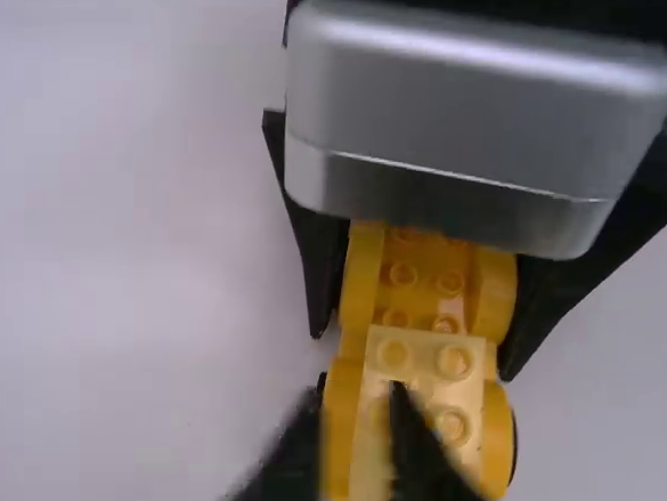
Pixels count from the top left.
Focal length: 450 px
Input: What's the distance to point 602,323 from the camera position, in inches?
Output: 6.5 inches.
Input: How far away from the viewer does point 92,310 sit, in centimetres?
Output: 17.2 centimetres.
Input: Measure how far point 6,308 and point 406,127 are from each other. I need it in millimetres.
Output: 173 millimetres.
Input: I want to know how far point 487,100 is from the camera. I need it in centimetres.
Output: 7.6 centimetres.
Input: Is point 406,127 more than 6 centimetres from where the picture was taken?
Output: Yes.
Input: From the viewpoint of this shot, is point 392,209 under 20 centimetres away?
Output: Yes.
